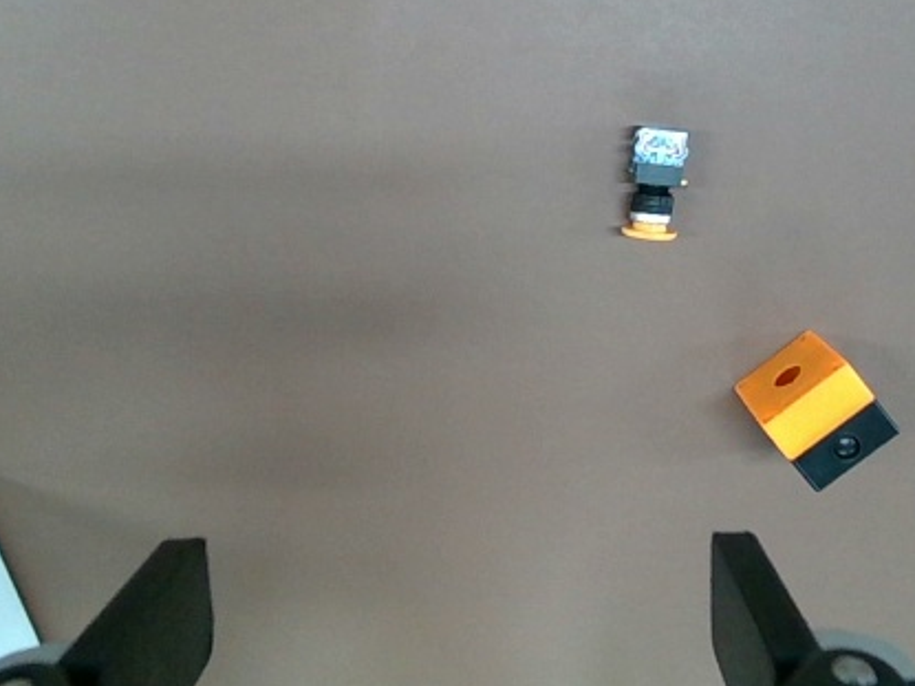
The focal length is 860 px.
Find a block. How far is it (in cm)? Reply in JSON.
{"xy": [808, 395], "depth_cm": 56.8}
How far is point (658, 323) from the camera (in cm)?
63.4
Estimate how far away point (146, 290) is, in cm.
62.0
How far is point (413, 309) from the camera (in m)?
0.628
